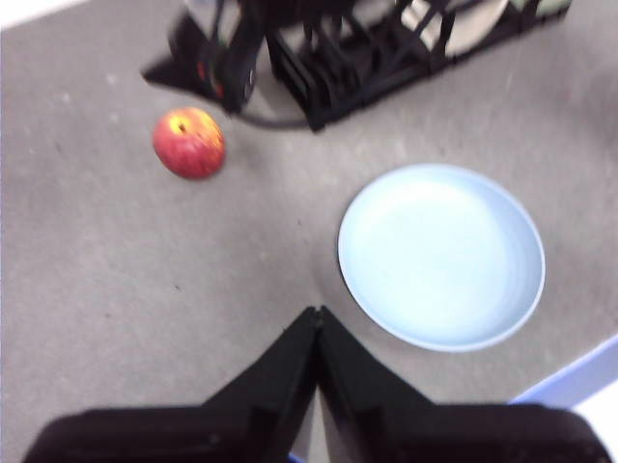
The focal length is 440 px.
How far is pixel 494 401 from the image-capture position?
15.20 inches

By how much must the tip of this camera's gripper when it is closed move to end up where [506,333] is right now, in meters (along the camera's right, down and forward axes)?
(0.167, 0.060, 0.266)

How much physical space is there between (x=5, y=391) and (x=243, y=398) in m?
0.447

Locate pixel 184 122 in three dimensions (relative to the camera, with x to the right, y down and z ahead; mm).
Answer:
(-143, -119, 478)

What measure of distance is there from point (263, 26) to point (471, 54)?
34.0cm

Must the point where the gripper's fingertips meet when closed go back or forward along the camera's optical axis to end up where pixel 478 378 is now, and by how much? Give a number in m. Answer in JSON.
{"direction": "forward", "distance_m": 0.273}

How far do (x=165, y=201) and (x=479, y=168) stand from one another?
0.362m

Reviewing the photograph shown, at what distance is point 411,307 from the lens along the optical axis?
1.392 feet

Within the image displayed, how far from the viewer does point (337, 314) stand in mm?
431

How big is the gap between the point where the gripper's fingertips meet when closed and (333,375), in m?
0.034

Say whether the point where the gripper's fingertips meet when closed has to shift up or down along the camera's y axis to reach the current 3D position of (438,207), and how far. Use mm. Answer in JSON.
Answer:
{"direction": "up", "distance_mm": 56}

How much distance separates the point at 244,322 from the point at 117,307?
0.434ft

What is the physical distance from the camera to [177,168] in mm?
487

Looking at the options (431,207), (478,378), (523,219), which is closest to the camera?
(478,378)

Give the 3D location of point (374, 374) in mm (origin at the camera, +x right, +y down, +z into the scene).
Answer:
(12, 29, 88)

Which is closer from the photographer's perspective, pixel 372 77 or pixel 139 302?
pixel 139 302

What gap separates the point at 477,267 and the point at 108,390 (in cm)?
37.1

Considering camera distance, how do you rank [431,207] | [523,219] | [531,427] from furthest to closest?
[431,207] > [523,219] > [531,427]

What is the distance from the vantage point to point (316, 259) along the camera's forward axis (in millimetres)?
460

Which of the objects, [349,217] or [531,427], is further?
[349,217]

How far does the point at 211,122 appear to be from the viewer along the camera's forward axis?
49.1 centimetres

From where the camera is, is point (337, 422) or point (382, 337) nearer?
point (337, 422)

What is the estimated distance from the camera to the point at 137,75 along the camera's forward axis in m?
0.609

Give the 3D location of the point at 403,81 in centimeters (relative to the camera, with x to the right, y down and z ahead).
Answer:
(10.9, -19.0, 55.3)

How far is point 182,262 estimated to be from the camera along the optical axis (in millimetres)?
466

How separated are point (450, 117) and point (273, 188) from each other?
0.774ft

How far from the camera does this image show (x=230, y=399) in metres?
0.080
